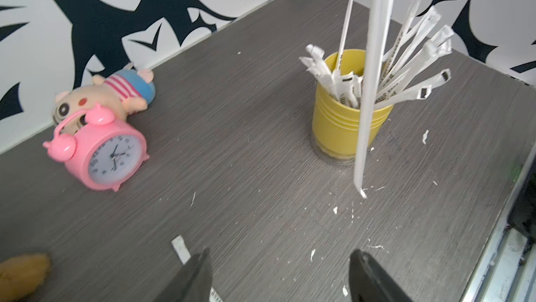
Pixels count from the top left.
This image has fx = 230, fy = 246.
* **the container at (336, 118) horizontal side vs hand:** right
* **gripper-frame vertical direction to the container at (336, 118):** down
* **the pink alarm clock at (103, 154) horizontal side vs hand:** left
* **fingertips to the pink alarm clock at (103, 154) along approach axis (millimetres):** 245
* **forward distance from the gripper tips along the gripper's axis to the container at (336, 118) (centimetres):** 24
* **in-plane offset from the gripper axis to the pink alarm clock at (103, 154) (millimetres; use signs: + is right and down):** (-266, 101)
